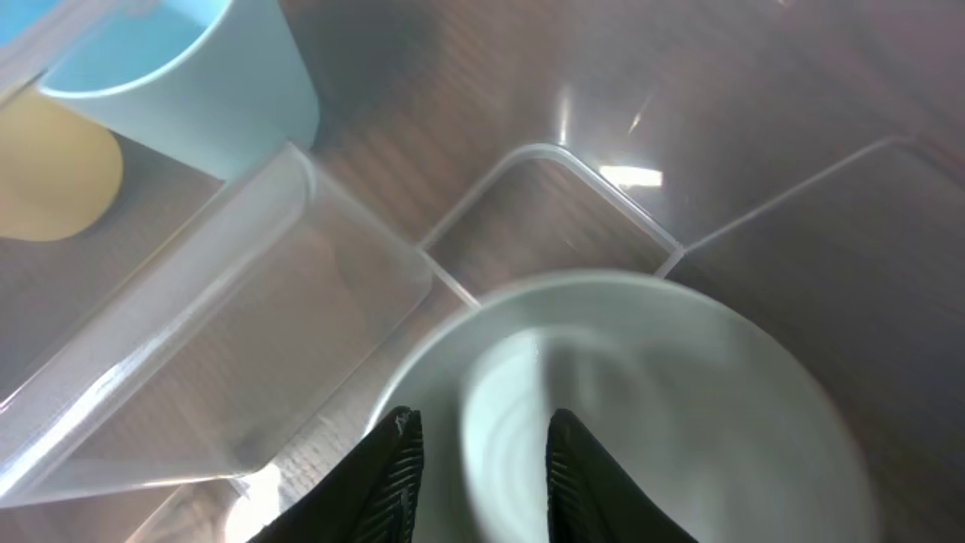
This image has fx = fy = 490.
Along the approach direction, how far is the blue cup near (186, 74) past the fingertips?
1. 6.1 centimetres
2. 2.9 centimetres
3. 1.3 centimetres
1
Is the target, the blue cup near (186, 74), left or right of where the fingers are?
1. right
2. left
2
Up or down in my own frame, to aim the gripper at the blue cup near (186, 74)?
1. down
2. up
2
